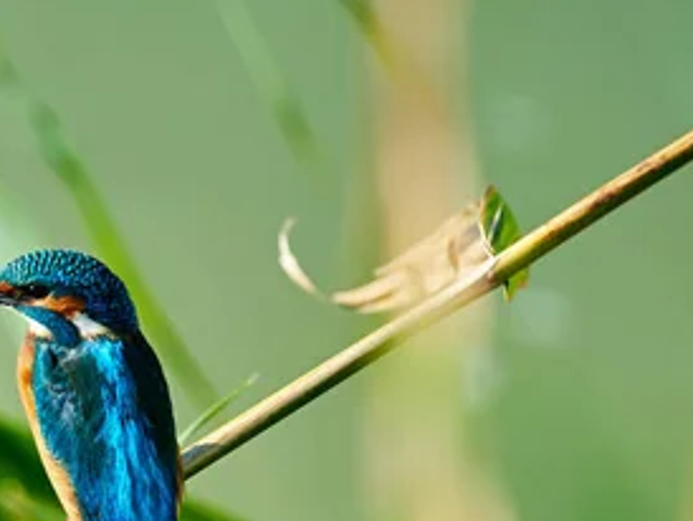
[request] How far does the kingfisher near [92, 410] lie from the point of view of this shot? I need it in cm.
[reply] 84.8 centimetres.
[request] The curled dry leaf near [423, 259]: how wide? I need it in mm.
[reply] 17 millimetres.
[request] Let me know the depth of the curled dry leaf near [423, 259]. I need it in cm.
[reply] 84.6 centimetres.
